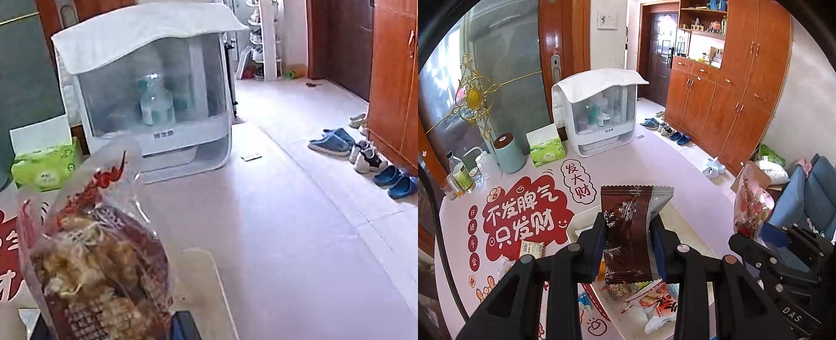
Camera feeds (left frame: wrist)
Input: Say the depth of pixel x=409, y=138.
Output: 184.7cm.
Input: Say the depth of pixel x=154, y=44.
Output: 55.6cm.
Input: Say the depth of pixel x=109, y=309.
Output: 9.7cm.
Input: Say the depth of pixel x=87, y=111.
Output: 55.6cm.
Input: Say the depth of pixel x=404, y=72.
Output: 176.7cm.
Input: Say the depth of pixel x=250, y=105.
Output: 274.8cm.
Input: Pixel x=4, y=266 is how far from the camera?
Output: 49.3cm.
